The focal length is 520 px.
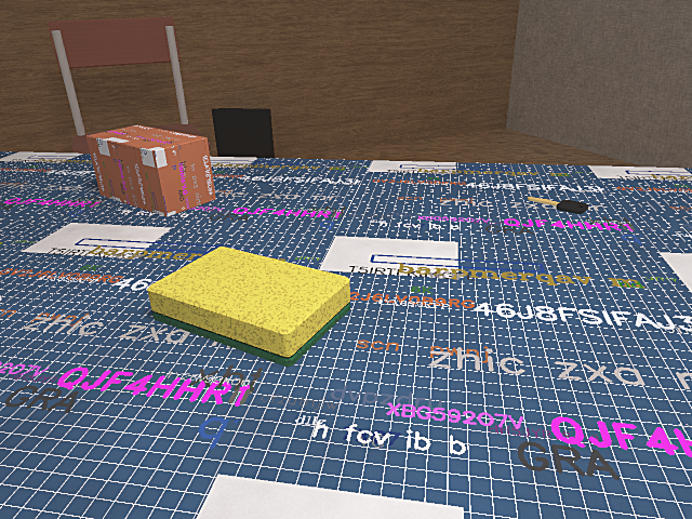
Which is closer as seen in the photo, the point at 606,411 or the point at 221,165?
the point at 606,411

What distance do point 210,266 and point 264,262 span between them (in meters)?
0.038

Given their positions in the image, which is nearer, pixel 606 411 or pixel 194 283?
pixel 606 411

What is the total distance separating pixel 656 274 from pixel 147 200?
0.467 m

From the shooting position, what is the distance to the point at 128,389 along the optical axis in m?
0.289

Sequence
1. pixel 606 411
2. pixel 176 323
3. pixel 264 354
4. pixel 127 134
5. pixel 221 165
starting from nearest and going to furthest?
pixel 606 411, pixel 264 354, pixel 176 323, pixel 127 134, pixel 221 165

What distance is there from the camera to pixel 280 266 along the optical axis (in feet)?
1.194

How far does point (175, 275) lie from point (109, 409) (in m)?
0.106

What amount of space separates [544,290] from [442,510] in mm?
207

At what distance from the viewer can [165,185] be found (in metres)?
0.515

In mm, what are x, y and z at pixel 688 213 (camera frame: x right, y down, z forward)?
(329, -44, 500)

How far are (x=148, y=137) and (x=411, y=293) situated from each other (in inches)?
13.41

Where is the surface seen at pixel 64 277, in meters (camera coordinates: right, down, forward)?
(-0.224, 0.014, 0.413)

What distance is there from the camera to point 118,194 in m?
0.567

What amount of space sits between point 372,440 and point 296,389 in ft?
0.181

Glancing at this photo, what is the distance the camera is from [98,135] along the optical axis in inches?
22.07

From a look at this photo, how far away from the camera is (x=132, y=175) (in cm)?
53.5

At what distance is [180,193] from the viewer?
0.530 m

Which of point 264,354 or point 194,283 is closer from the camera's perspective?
point 264,354

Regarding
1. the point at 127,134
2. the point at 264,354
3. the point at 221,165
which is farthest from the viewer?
the point at 221,165

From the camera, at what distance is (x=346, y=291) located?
346 mm

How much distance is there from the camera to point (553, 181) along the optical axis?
1.963ft

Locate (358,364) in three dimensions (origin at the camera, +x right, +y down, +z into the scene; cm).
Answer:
(0.7, 6.2, 30.4)
